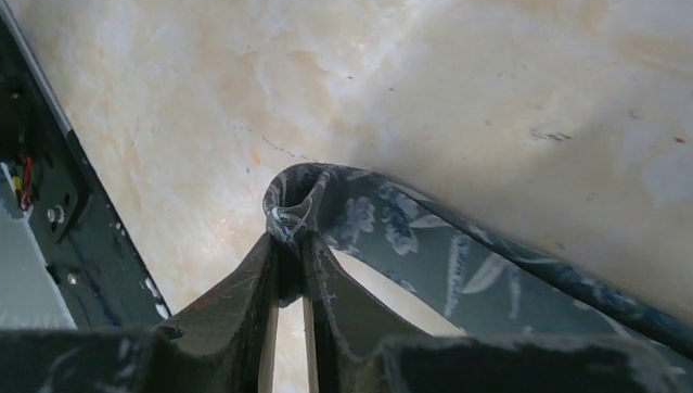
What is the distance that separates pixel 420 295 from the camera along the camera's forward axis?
0.168 metres

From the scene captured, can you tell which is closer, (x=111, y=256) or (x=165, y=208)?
(x=165, y=208)

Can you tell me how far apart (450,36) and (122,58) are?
0.203 meters

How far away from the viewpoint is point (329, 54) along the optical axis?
0.185m

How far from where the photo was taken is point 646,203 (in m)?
0.137

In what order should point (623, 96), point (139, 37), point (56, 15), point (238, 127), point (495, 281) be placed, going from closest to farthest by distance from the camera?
point (623, 96)
point (495, 281)
point (238, 127)
point (139, 37)
point (56, 15)

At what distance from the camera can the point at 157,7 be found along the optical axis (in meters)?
0.238

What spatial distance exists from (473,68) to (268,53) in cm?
9.1

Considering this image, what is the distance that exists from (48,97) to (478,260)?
1.068ft

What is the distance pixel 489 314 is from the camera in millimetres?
157

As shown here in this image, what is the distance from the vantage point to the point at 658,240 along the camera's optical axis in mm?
137

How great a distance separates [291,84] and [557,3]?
0.104m

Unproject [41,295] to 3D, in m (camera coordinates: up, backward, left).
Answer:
(-0.085, -0.380, 0.261)

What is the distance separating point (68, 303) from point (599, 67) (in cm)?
37.5

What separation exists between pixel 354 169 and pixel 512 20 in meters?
0.073

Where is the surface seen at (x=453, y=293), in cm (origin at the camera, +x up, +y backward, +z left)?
(-3.2, -16.1, -3.5)

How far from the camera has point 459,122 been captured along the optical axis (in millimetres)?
161

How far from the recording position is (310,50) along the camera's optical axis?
0.190 meters

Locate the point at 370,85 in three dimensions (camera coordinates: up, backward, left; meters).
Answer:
(0.042, -0.178, -0.009)

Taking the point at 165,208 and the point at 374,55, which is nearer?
the point at 374,55

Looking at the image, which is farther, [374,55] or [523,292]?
[374,55]

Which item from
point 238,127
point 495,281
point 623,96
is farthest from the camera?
point 238,127

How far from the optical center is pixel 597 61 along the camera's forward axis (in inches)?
5.36
